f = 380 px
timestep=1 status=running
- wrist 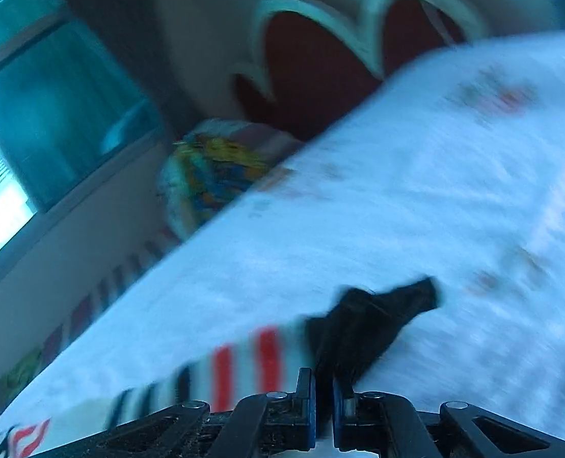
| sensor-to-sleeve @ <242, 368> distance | 21 cm |
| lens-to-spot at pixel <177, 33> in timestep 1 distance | 167 cm |
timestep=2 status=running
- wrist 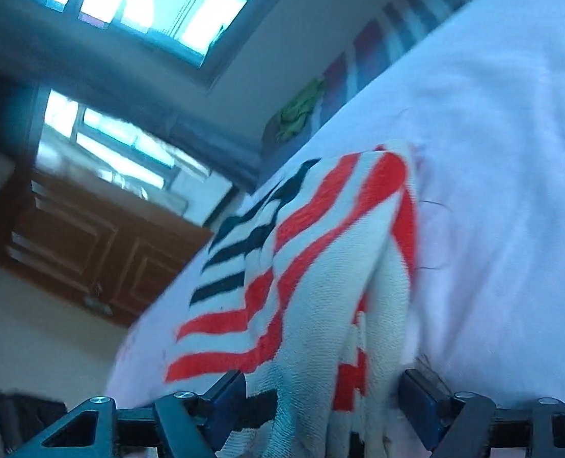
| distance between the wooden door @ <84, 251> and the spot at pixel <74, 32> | 135 cm |
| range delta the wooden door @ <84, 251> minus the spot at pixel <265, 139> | 40 cm |
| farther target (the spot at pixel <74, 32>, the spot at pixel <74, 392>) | the spot at pixel <74, 392> |
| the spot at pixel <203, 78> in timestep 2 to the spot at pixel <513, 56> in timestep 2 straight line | 187 cm |
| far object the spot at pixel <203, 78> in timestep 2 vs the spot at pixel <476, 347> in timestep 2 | the spot at pixel <203, 78> in timestep 2 |
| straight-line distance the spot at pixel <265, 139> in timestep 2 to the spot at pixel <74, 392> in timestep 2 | 181 cm |
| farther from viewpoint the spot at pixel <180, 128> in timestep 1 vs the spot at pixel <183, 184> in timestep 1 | the spot at pixel <180, 128> in timestep 1 |
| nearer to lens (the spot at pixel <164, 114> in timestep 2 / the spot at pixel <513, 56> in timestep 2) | the spot at pixel <513, 56> in timestep 2 |
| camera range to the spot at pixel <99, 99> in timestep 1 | 169 cm |
